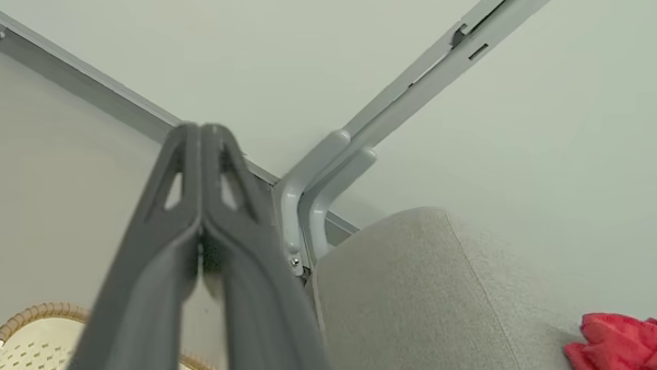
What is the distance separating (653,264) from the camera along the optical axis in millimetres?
1362

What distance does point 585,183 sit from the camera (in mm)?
1165

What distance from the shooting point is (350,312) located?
75.7 cm

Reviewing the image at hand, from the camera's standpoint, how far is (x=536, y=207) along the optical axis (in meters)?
1.19

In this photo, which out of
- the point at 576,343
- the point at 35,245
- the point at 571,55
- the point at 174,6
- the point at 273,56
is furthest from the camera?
the point at 571,55

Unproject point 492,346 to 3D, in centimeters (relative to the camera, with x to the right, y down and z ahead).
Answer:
(16.2, 16.3, 63.6)

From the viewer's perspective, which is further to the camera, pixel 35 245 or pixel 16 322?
pixel 35 245

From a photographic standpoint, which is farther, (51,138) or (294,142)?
(294,142)

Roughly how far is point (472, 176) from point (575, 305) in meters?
0.37

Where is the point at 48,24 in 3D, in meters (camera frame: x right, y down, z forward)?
(-0.428, -0.247, 0.749)

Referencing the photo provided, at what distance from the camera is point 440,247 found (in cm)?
74.6

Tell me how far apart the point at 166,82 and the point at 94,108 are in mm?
144

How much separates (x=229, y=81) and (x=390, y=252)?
36.6 cm

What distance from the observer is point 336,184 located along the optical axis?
1042 millimetres

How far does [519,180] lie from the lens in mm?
1133

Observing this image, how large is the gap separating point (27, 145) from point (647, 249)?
1.25 metres

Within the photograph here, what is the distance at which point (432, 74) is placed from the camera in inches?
37.20
